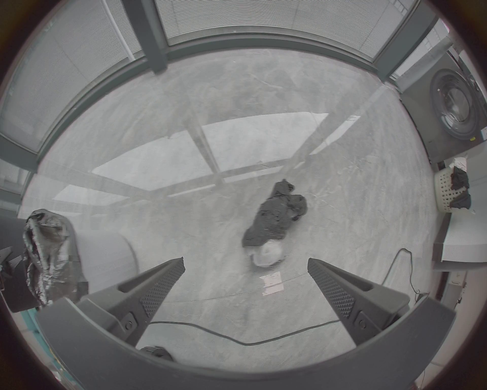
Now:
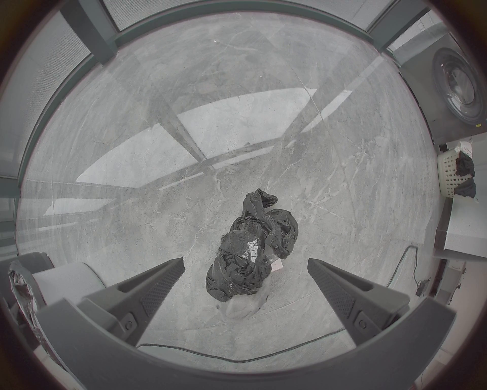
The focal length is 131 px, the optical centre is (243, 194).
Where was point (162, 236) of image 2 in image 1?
[209, 209]
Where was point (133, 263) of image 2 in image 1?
[176, 231]
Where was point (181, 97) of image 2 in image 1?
[231, 117]
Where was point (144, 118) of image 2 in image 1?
[203, 126]
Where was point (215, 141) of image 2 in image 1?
[254, 150]
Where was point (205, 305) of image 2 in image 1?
[232, 270]
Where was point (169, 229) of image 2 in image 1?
[216, 204]
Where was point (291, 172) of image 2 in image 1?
[302, 174]
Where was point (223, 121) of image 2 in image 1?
[260, 138]
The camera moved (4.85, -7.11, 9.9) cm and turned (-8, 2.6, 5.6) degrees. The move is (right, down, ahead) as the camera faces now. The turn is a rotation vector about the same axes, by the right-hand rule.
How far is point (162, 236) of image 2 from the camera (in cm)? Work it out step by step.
Same point in image 1: (209, 209)
Lens distortion: too large to triangulate
Estimated depth ≈ 19.7 cm
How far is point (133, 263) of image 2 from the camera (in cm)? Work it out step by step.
Same point in image 1: (176, 231)
Lens distortion: too large to triangulate
Estimated depth ≈ 19.0 cm
